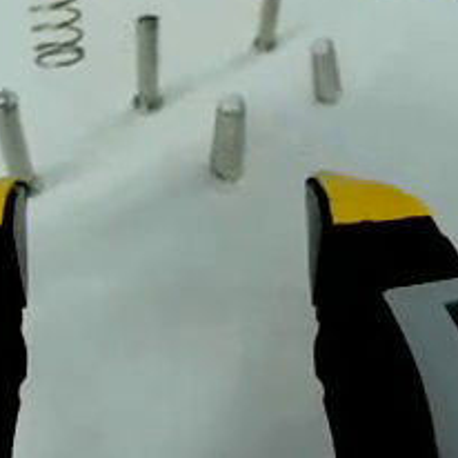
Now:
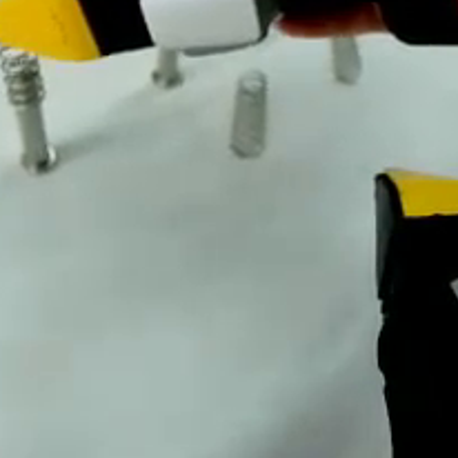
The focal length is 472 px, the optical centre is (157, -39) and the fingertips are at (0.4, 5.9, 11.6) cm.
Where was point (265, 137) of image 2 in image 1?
[244, 159]
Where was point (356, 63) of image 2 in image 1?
[337, 85]
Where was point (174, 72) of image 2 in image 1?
[155, 96]
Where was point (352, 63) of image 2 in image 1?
[332, 85]
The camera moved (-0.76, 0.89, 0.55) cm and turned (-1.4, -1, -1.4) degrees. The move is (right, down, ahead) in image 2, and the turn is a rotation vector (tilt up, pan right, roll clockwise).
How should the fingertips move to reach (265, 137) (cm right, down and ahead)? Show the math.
Same point in image 1: (244, 159)
Lens distortion: too large to triangulate
Estimated depth: about 21.8 cm
Right of the camera: about 5.3 cm
Down from the camera: about 8.8 cm
Offset = (right, down, depth) - fingertips = (5.3, 8.8, 21.8) - (0.4, 5.9, 11.6) = (4.9, 2.9, 10.2) cm
Between the fingers? no
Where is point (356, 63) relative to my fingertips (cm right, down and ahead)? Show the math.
Same point in image 1: (337, 85)
Lens distortion: too large to triangulate
Estimated depth: about 26.2 cm
Right of the camera: about 12.0 cm
Down from the camera: about 6.2 cm
Offset = (right, down, depth) - fingertips = (12.0, 6.2, 26.2) - (0.4, 5.9, 11.6) = (11.6, 0.3, 14.6) cm
Between the fingers? no
